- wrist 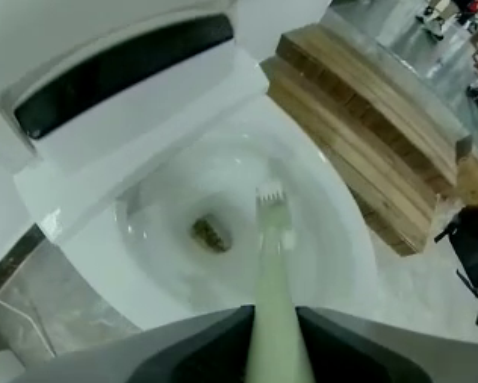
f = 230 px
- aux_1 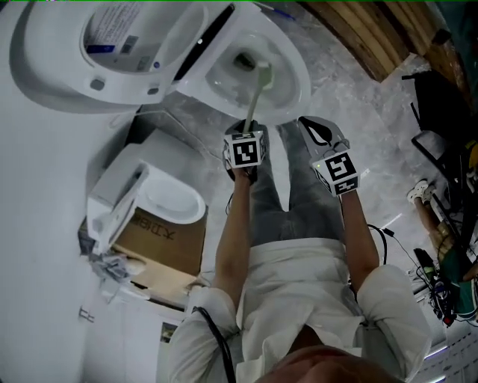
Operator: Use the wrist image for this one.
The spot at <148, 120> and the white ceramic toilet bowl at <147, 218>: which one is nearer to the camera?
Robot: The spot at <148, 120>
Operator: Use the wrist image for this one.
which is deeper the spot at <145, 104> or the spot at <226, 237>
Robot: The spot at <226, 237>
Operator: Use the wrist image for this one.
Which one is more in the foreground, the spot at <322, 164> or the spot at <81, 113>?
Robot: The spot at <81, 113>
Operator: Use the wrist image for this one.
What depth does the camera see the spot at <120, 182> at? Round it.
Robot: Approx. 27 centimetres
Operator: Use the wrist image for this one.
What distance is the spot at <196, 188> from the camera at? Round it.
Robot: Approx. 48 centimetres
